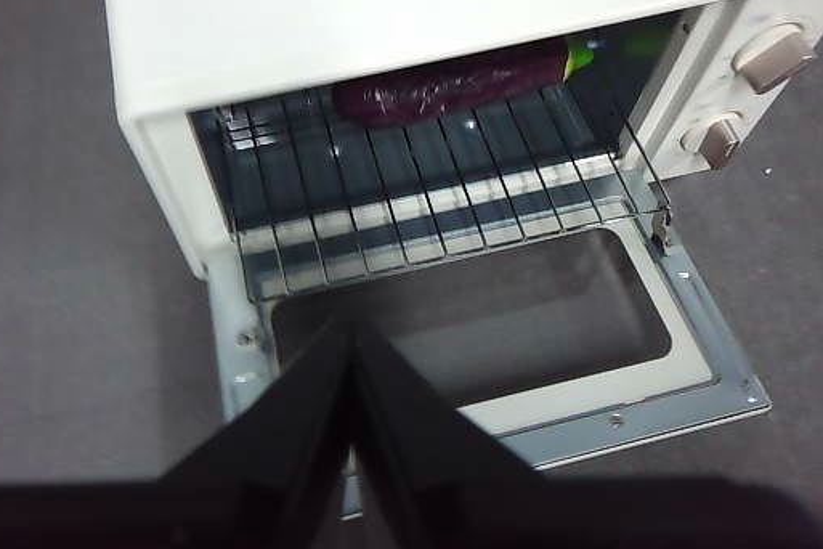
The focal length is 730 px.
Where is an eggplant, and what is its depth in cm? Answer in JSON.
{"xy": [450, 90], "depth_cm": 42.9}
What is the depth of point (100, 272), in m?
0.502
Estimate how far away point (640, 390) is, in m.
0.404
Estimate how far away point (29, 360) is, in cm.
47.0
